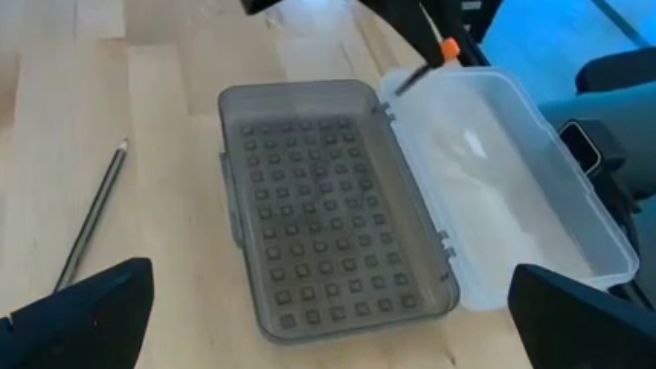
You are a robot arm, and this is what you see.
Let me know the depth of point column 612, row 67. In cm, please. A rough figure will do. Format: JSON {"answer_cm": 97}
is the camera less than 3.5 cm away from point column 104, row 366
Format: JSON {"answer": false}
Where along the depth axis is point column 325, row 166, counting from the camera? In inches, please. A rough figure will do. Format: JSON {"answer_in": 16}
